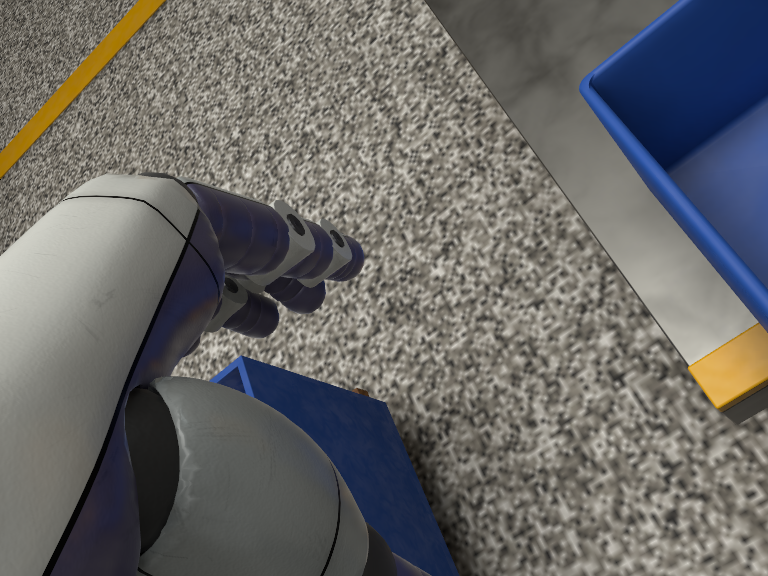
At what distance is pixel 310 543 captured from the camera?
10.5cm

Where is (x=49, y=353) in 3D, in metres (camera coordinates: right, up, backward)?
(-0.040, -0.008, -0.088)

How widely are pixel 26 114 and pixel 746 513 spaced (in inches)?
126.62

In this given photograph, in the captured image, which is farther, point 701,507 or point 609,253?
point 701,507

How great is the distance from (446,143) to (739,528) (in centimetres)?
107.5

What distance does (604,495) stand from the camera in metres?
1.369

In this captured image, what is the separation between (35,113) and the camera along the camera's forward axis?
323.0 centimetres

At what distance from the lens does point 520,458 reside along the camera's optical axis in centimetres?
148.4

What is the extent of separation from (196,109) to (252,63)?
0.267 m

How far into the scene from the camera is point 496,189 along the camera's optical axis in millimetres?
1718

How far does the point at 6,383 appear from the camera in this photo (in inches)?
3.20

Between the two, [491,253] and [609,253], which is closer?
[609,253]

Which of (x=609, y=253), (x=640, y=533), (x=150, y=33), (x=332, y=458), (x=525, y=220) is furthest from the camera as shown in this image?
(x=150, y=33)

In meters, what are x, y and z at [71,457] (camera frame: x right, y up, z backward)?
(-0.034, -0.018, -0.080)

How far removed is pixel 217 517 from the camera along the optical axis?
3.76 inches

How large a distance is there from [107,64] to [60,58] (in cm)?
42.0

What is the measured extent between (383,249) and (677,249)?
1324 mm

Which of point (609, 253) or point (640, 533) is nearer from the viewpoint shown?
point (609, 253)

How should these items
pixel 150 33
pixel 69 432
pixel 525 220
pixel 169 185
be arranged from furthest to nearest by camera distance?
pixel 150 33 → pixel 525 220 → pixel 169 185 → pixel 69 432

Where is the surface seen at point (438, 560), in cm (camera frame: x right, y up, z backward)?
(9.5, -47.5, -128.5)

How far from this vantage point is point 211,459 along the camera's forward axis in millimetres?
96

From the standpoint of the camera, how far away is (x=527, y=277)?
63.02 inches

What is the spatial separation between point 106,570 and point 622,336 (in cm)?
145.2
